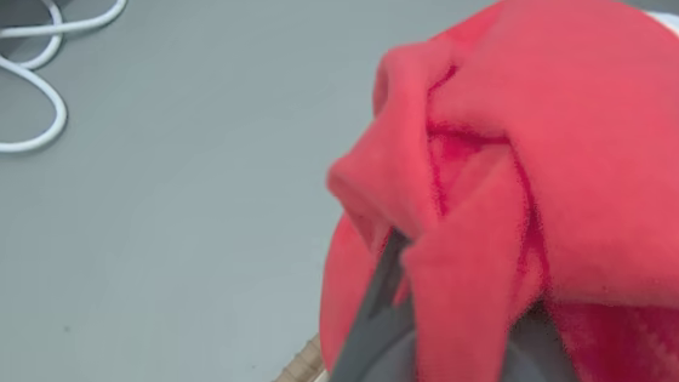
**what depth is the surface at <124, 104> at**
Seen from the camera, the surface at <124, 104> lies at a depth of 506 mm.

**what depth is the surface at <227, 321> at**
Seen from the camera, the surface at <227, 321> lies at a depth of 412 mm.

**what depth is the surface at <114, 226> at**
Seen from the camera, the surface at <114, 226> lies at a depth of 465 mm.

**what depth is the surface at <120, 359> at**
Seen from the camera, the surface at <120, 359> lies at a depth of 423 mm.

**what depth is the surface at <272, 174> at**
Seen from the camera, the surface at <272, 174> lies at a depth of 446 mm.

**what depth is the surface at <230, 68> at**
Seen from the camera, the surface at <230, 68> lies at a depth of 493 mm.

